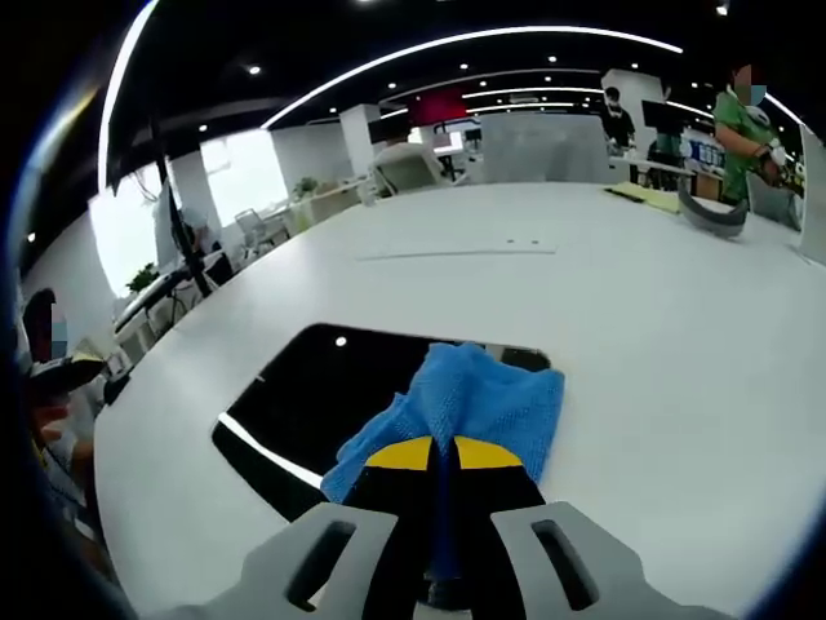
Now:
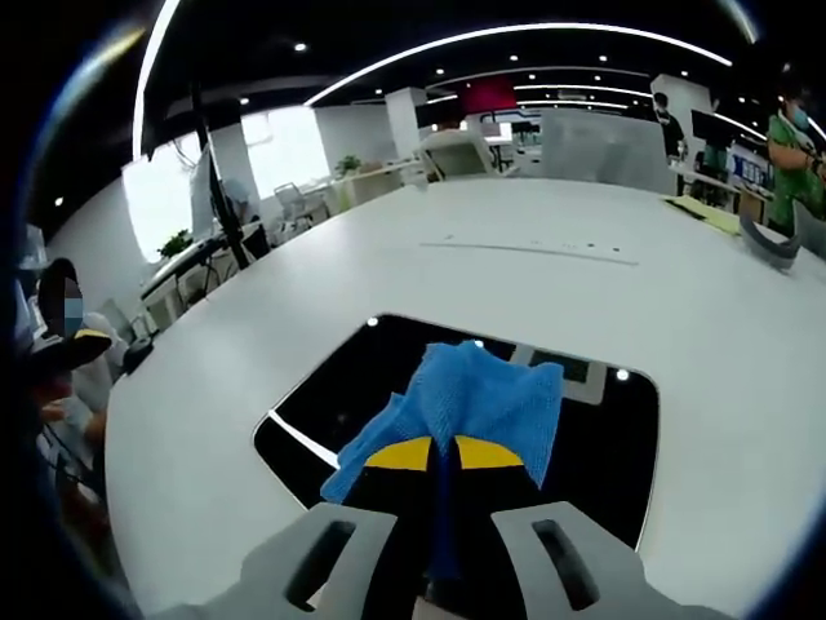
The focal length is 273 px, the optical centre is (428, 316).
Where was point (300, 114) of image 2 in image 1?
[257, 138]
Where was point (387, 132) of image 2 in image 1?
[343, 150]
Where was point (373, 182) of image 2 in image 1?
[330, 202]
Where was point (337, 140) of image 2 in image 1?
[294, 161]
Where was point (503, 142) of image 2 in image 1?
[454, 151]
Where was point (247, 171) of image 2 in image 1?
[207, 199]
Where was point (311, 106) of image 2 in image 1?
[268, 129]
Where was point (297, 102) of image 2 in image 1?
[254, 126]
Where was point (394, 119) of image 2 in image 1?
[349, 137]
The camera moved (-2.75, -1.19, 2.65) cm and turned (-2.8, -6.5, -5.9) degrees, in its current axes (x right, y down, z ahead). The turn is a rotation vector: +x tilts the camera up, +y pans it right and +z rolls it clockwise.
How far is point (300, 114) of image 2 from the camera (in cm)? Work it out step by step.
In image 1: (257, 138)
Lens distortion: too large to triangulate
Depth: about 362.8 cm
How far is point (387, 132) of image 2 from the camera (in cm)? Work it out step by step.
In image 1: (343, 150)
Lens distortion: too large to triangulate
Depth: about 515.8 cm
